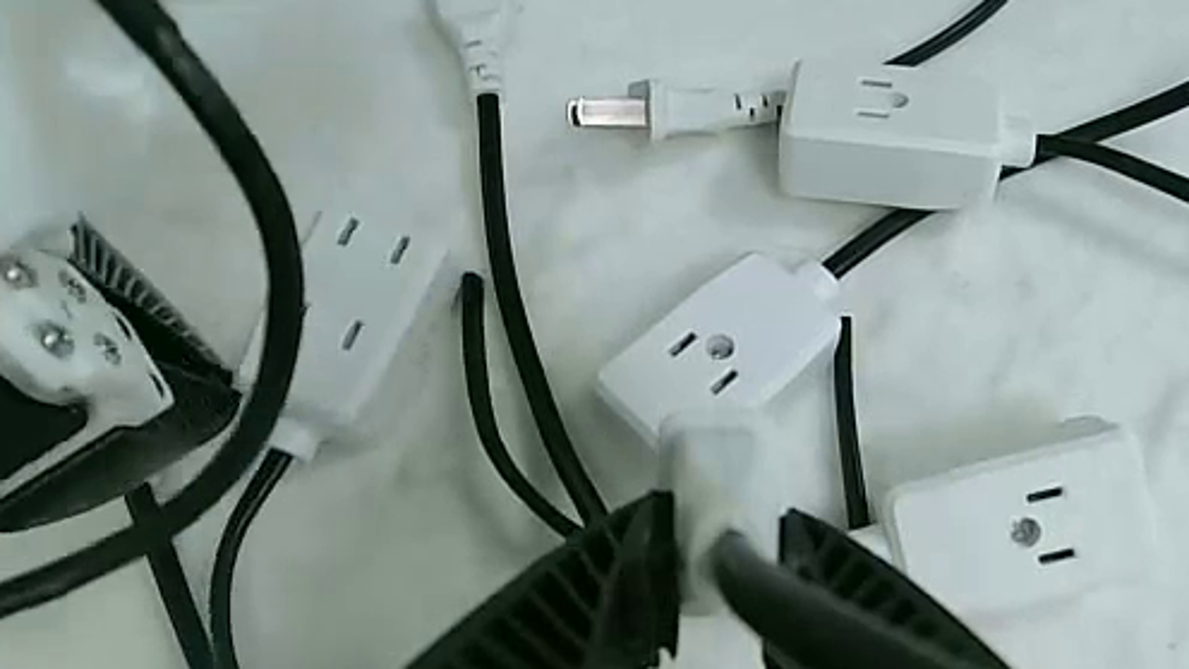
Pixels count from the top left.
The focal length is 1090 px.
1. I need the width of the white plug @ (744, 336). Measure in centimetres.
Approx. 2.8 centimetres
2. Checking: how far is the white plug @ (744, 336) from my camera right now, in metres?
Approx. 0.223 metres
